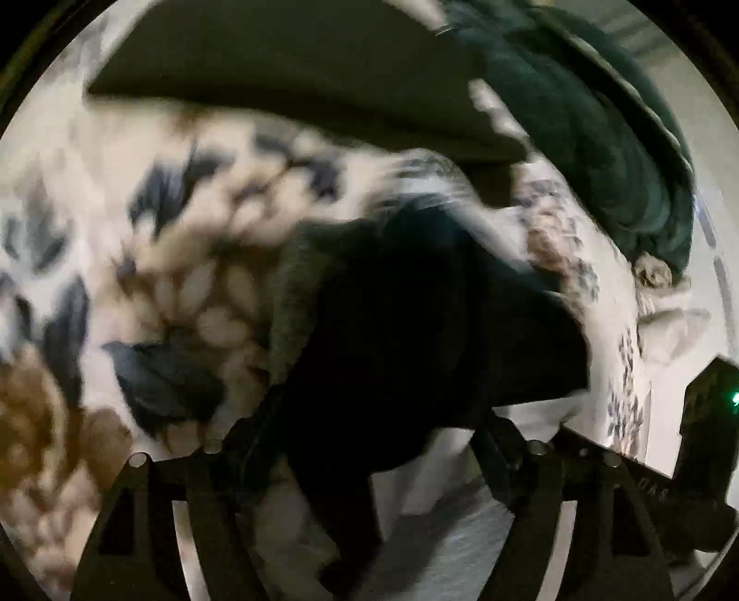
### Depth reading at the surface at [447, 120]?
6.0 inches.

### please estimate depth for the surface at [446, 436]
4.4 inches.

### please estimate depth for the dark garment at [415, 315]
4.7 inches.

